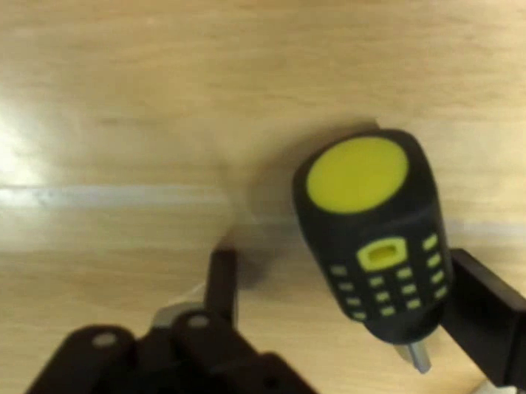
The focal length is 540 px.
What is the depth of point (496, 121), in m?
0.139
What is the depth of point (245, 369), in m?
0.096
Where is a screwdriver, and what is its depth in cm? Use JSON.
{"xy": [374, 236], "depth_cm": 12.4}
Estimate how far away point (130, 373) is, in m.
0.111
